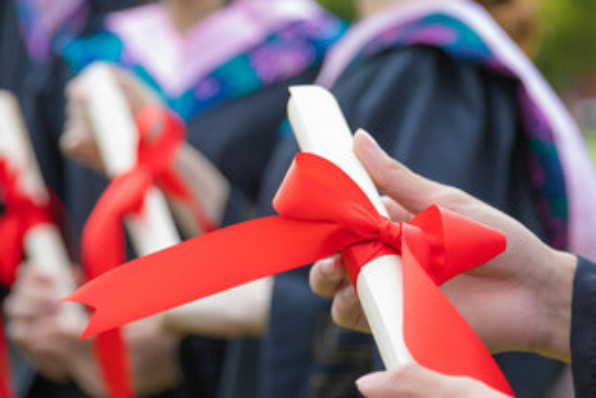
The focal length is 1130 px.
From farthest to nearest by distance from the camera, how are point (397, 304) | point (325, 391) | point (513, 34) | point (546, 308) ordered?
1. point (513, 34)
2. point (325, 391)
3. point (546, 308)
4. point (397, 304)

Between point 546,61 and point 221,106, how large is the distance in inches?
1575

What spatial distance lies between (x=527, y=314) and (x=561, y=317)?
35 mm

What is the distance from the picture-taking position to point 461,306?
112 cm

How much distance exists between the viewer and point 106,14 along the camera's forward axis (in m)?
2.72

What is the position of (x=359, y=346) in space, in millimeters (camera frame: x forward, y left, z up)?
(1617, -88, -211)

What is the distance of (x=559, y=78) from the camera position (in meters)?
42.5

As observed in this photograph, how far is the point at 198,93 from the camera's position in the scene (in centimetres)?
225

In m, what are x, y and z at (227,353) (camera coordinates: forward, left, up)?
(2.06, 0.13, -0.28)

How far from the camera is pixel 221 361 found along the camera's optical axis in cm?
214

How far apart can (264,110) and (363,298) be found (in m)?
1.27

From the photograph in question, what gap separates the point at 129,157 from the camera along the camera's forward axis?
6.28 feet

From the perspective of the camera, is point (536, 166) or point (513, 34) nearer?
point (536, 166)

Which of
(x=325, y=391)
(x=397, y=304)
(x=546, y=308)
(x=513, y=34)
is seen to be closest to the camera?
(x=397, y=304)

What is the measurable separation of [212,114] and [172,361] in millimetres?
485

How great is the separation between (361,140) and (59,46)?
1.69 m

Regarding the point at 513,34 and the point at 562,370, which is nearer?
the point at 562,370

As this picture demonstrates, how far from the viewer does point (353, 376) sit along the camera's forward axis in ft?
5.34

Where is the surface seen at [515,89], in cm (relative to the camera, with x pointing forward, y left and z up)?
(172, -33, 17)

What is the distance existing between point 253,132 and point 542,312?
1.14 metres

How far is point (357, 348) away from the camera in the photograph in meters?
1.62

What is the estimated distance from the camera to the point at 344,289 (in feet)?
3.56

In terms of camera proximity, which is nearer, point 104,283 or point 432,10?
point 104,283
